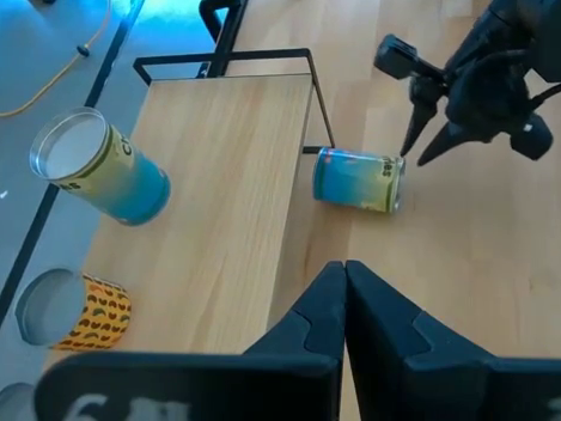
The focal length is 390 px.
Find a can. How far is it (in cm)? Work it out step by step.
Pixel: (87, 158)
Endpoints: (84, 199), (121, 134)
Span in pixels = √((121 - 84)² + (199 - 134)²) = 75 px
Actual span ≈ 6.1 cm
Distance = focal length × actual span / span in pixels = 390 × 6.1 / 75 = 31.7 cm
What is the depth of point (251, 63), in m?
0.641
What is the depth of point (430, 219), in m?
0.469
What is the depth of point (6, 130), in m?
2.082
